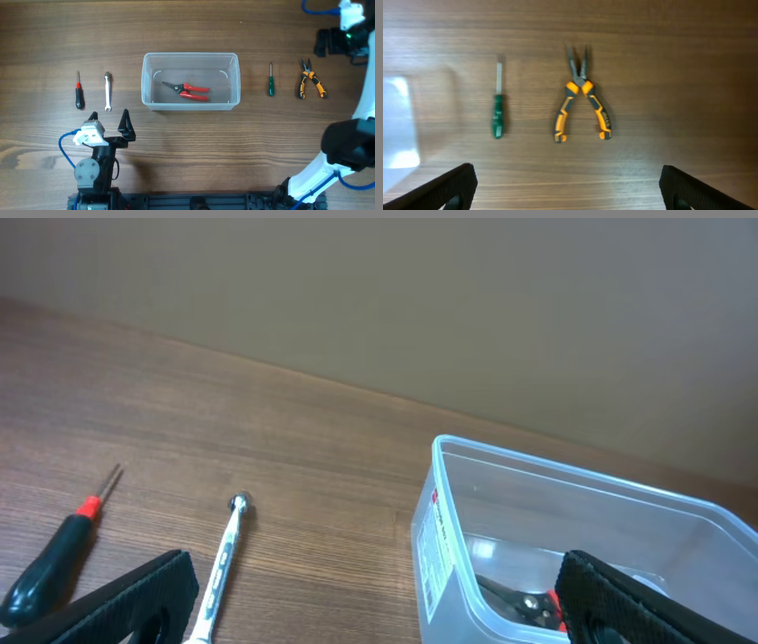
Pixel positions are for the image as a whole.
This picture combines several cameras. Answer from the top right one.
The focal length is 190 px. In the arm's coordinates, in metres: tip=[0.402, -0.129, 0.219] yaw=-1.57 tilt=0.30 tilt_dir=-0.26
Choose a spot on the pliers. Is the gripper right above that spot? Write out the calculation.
Pliers: pixel (587, 88)
Where the gripper would land: (559, 107)
Error right in the picture ≈ 0.044 m
Error up in the picture ≈ 0.030 m
Picture right, in the arm's axes = (cos(yaw), sin(yaw)) = (cos(-1.57), sin(-1.57)) = (0.001, -1.000)
Picture up, in the arm's axes = (-sin(yaw), cos(yaw)) = (1.000, 0.001)
Move = error right × picture right + error up × picture up = 0.044 × (0.001, -1.000) + 0.030 × (1.000, 0.001) = (0.030, -0.044) m
Target = tip + move = (0.402, -0.129) + (0.030, -0.044) = (0.432, -0.173) m
Distance to move = √(0.030² + (-0.044)²) = 0.053 m
Lined up (within 0.02 m)? 0.053 ≥ 0.02, so no
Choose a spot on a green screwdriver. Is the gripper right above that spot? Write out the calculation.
Green screwdriver: pixel (498, 113)
Where the gripper would land: (559, 107)
Error right in the picture ≈ -0.098 m
Error up in the picture ≈ -0.011 m
Picture right, in the arm's axes = (cos(yaw), sin(yaw)) = (cos(-1.57), sin(-1.57)) = (0.001, -1.000)
Picture up, in the arm's axes = (-sin(yaw), cos(yaw)) = (1.000, 0.001)
Move = error right × picture right + error up × picture up = -0.098 × (0.001, -1.000) + (-0.011) × (1.000, 0.001) = (-0.011, 0.098) m
Target = tip + move = (0.402, -0.129) + (-0.011, 0.098) = (0.391, -0.031) m
Distance to move = √((-0.011)² + 0.098²) = 0.099 m
Lined up (within 0.02 m)? 0.099 ≥ 0.02, so no
